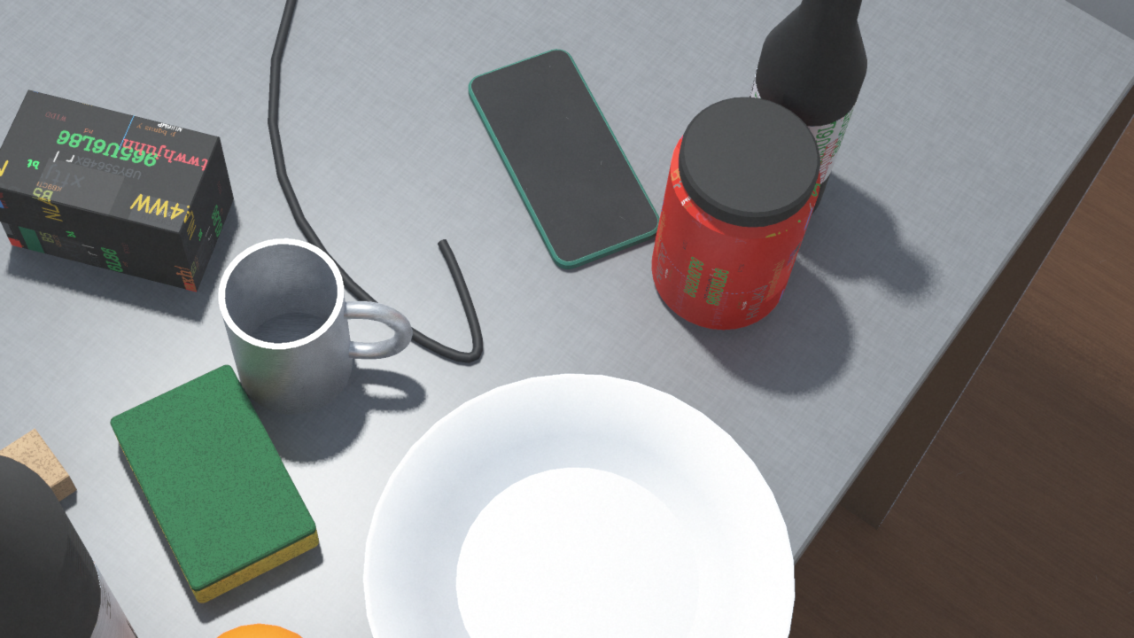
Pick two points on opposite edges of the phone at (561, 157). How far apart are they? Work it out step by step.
Real size ≈ 7.3 cm
Edge pixels: (513, 183), (612, 132)
Size in the image = √((612 - 513)² + (183 - 132)²) = 111 px
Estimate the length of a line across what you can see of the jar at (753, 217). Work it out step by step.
Real size ≈ 7.9 cm
Edge pixels: (665, 196), (804, 230)
Size in the image = √((804 - 665)² + (230 - 196)²) = 143 px
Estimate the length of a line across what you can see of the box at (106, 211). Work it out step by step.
Real size ≈ 9.5 cm
Edge pixels: (93, 265), (131, 115)
Size in the image = √((131 - 93)² + (265 - 115)²) = 155 px
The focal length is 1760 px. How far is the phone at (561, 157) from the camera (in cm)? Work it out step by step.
Distance from the camera = focal length × real size / size in the image = 1760 × 7.3 / 111 = 115.7 cm
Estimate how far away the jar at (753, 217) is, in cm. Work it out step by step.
Distance from the camera = focal length × real size / size in the image = 1760 × 7.9 / 143 = 97.2 cm
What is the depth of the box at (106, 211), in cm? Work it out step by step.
Distance from the camera = focal length × real size / size in the image = 1760 × 9.5 / 155 = 107.9 cm
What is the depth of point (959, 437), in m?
2.05
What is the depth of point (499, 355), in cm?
104.9
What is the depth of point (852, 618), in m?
1.95
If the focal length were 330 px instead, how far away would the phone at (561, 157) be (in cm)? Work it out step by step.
Distance from the camera = focal length × real size / size in the image = 330 × 7.3 / 111 = 21.7 cm
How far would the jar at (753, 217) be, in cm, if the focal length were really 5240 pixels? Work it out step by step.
Distance from the camera = focal length × real size / size in the image = 5240 × 7.9 / 143 = 289.5 cm
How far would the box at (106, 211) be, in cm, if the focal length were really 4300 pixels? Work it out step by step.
Distance from the camera = focal length × real size / size in the image = 4300 × 9.5 / 155 = 263.5 cm
